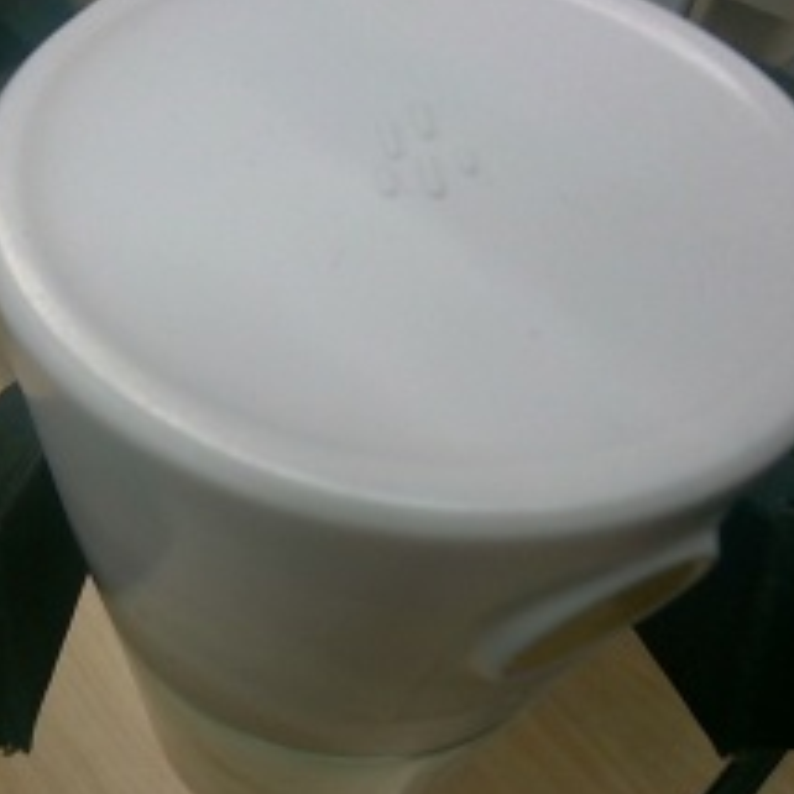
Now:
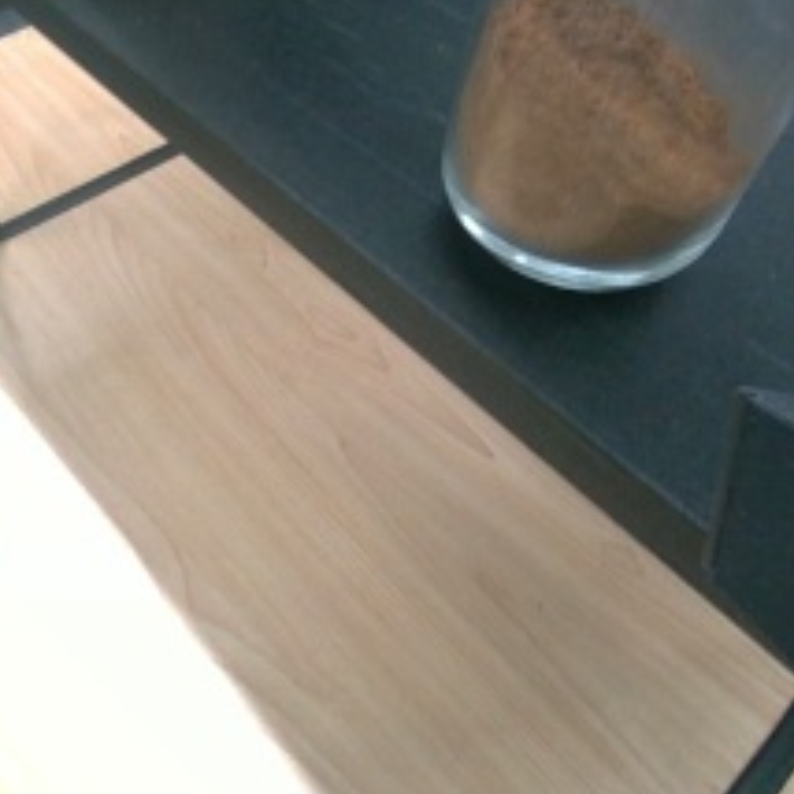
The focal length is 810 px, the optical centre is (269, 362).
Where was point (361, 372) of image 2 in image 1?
hidden
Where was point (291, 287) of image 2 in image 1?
hidden
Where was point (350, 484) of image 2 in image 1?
hidden
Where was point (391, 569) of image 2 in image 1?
hidden
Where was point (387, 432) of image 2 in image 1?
hidden
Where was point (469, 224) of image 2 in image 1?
moved
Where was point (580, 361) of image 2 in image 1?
moved
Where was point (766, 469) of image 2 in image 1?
on the gripper
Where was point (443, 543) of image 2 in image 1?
hidden
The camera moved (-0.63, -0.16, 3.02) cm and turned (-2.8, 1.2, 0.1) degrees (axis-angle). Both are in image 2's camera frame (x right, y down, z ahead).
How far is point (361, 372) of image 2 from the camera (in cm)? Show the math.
In image 1: hidden, so can't triangulate
Depth by eye ≈ 40.7 cm
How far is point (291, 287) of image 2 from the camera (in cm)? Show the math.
In image 1: hidden, so can't triangulate
Depth by eye ≈ 44.2 cm
